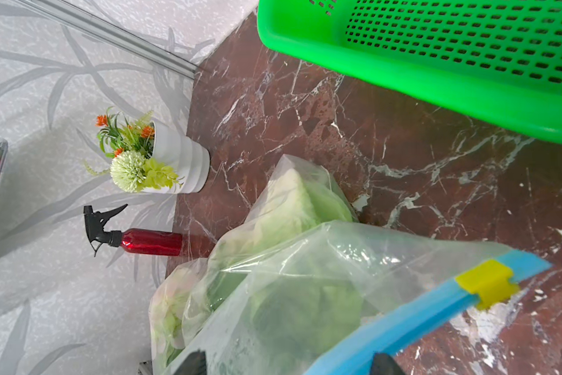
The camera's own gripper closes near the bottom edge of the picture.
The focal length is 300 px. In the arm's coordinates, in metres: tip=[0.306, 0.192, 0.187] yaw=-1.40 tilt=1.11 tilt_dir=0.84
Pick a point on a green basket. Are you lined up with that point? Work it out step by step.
Green basket: pixel (552, 32)
Spot straight below the gripper: (491, 332)
Gap right in the image ≈ 0.071 m
Gap up in the image ≈ 0.178 m
Image right, in the arm's axes = (cos(yaw), sin(yaw)) = (cos(-1.40), sin(-1.40)) = (0.170, -0.985)
Image up, in the arm's axes = (-sin(yaw), cos(yaw)) = (0.985, 0.170)
Move = gap right × image right + gap up × image up = 0.071 × (0.170, -0.985) + 0.178 × (0.985, 0.170) = (0.187, -0.040) m
Target = tip + move = (0.306, 0.192) + (0.187, -0.040) = (0.493, 0.152) m
Length of the move = √(0.187² + (-0.040)²) = 0.191 m
Lined up (within 0.02 m)? 0.191 ≥ 0.02, so no
